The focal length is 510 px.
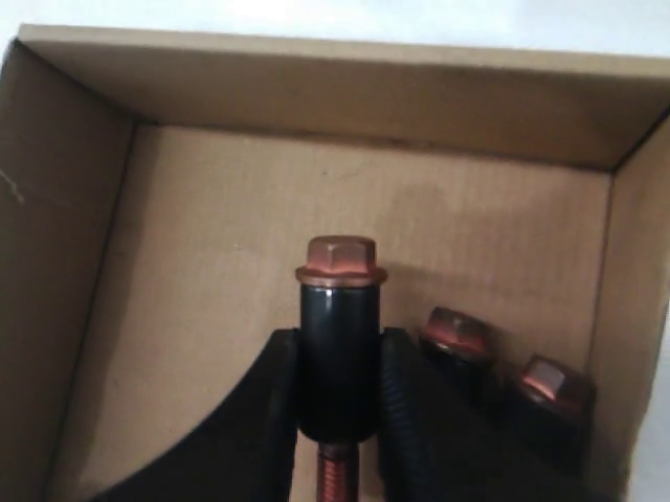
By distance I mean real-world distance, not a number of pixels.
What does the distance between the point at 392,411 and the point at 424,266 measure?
2.37 inches

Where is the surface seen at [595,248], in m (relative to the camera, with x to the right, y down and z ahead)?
(0.067, 0.005, 0.136)

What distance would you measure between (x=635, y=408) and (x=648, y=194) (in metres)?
0.046

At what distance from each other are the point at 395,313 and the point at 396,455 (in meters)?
0.061

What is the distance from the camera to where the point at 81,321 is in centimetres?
16.1

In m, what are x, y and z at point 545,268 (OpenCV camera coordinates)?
(0.055, 0.011, 0.137)

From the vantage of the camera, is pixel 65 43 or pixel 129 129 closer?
pixel 65 43

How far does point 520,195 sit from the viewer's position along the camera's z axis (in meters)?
0.143

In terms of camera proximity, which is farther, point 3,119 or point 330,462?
point 3,119

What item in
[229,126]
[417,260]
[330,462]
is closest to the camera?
[330,462]

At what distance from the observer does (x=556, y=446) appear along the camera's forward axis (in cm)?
11.7

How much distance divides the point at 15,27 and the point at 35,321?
121mm

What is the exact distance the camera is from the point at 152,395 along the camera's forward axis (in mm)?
154

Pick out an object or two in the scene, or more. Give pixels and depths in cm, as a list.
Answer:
- cardboard box [315, 99]: 13.5 cm

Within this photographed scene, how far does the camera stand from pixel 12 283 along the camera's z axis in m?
0.137

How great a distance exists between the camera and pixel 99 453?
0.155m

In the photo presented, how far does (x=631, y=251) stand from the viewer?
118mm

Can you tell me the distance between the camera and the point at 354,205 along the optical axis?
152mm
